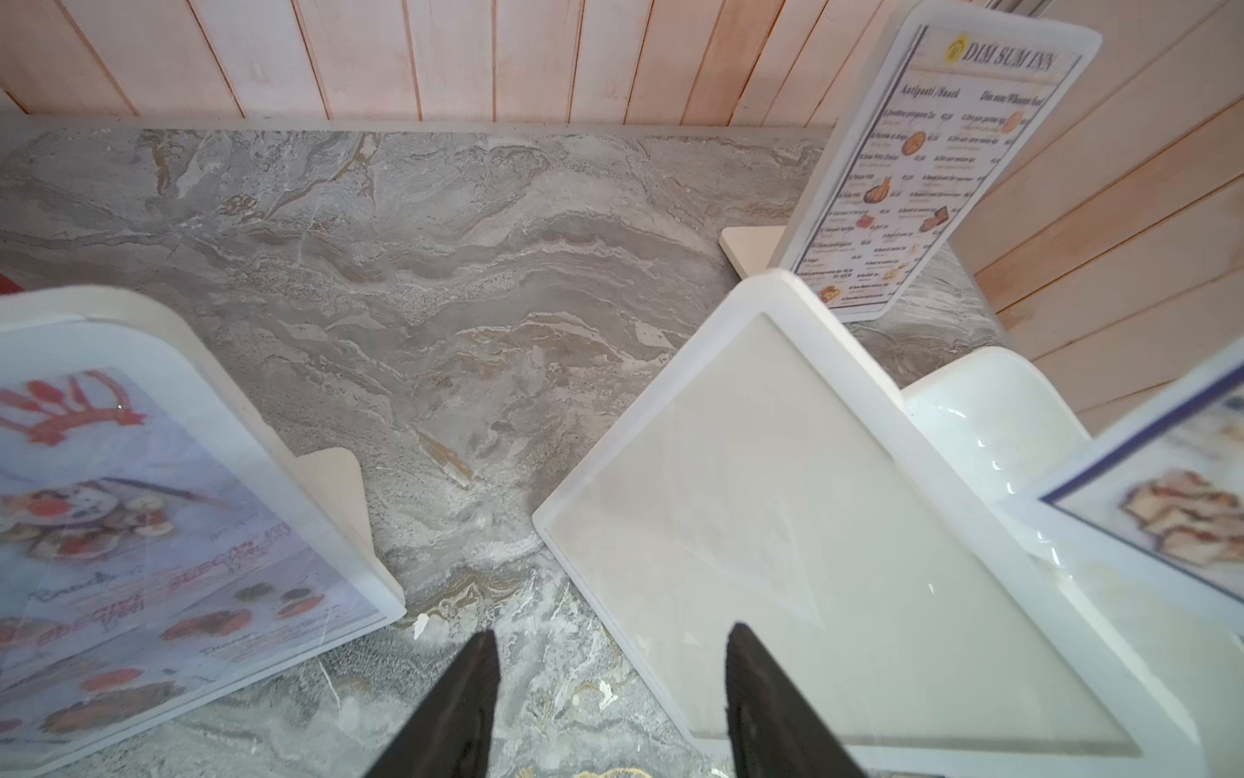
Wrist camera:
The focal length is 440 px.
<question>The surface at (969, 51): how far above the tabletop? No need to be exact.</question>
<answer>It's 20 cm up.</answer>
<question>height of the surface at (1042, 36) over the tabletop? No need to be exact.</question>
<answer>Its height is 21 cm.</answer>
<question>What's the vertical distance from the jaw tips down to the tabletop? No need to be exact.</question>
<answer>The drop is 20 cm.</answer>
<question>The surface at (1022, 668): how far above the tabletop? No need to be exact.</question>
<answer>Its height is 19 cm.</answer>
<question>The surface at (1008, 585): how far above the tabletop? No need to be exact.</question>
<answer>Its height is 21 cm.</answer>
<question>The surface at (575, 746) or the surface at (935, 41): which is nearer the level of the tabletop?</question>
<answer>It's the surface at (575, 746).</answer>
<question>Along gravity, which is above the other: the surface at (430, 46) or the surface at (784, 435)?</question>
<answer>It's the surface at (784, 435).</answer>
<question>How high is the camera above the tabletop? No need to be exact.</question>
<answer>It's 30 cm up.</answer>
